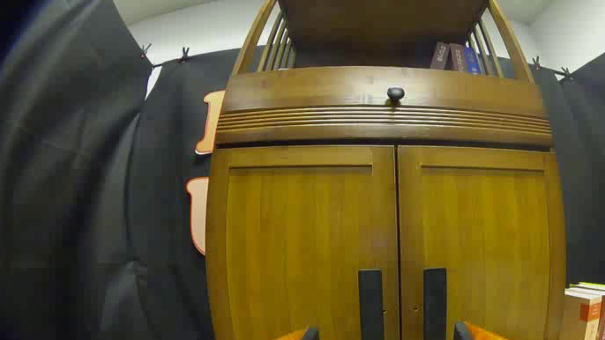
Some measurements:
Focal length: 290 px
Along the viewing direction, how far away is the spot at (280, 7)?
71.7 cm
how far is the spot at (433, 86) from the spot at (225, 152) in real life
34.4 cm
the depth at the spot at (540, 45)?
134.4 cm
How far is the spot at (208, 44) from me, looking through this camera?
132.9 cm
